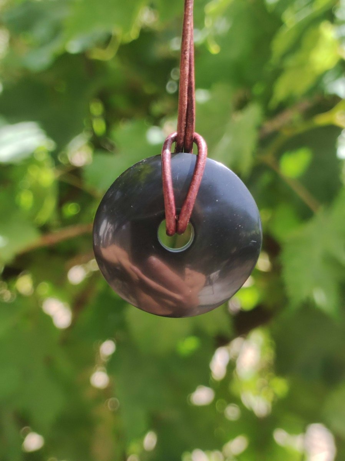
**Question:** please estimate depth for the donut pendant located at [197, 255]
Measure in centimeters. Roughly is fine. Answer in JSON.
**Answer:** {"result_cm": 17}

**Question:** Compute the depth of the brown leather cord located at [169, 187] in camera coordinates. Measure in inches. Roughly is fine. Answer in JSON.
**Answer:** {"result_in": 7}

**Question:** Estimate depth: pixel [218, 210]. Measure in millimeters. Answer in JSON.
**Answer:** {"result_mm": 173}

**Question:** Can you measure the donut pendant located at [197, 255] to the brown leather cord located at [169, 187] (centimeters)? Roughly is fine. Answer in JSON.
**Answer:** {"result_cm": 2}

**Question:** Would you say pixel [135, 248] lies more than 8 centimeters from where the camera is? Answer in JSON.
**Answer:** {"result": true}

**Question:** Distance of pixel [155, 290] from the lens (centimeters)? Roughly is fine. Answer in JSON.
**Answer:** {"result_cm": 17}

